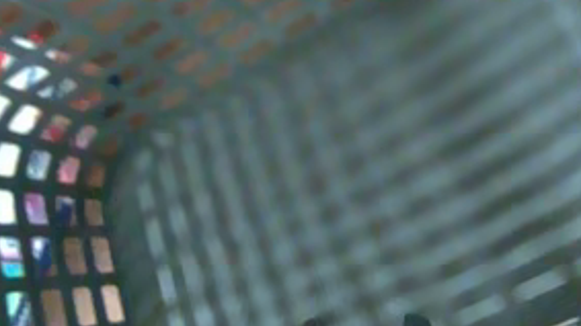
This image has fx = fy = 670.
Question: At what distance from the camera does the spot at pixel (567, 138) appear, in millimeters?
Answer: I'd say 374 millimeters.

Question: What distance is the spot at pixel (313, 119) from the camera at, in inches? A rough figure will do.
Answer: Its depth is about 17 inches.

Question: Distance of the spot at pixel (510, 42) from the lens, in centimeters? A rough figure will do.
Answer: Maybe 40 centimeters.

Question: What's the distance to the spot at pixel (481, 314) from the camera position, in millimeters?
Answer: 384 millimeters, roughly.

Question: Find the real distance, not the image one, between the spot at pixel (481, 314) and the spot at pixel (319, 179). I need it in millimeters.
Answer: Somewhere around 131 millimeters.

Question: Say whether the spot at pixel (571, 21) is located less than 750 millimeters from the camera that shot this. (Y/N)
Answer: Y

